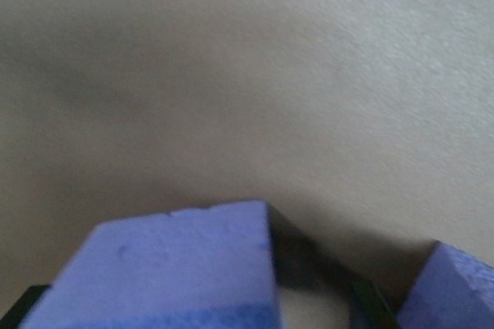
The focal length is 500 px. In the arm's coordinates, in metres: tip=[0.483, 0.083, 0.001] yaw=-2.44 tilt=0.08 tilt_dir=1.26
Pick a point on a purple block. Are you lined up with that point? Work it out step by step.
Purple block: pixel (164, 319)
Going straight down, the gripper lands at: (207, 278)
Gap right in the picture ~ -0.001 m
Gap up in the picture ~ 0.023 m (measured in the arm's xy plane; from this camera angle, the point appears below the landing spot)
Picture right, in the arm's axes = (cos(yaw), sin(yaw)) = (cos(-2.44), sin(-2.44)) = (-0.764, -0.645)
Picture up, in the arm's axes = (-sin(yaw), cos(yaw)) = (0.645, -0.764)
Move = gap right * picture right + gap up * picture up = -0.001 * (-0.764, -0.645) + 0.023 * (0.645, -0.764) = (0.016, -0.017) m
New position = tip + move = (0.483, 0.083) + (0.016, -0.017) = (0.499, 0.066) m
Distance to move = sqrt(0.016**2 + (-0.017)**2) = 0.023 m
Lined up (within 0.02 m)? 0.023 >= 0.02, so no
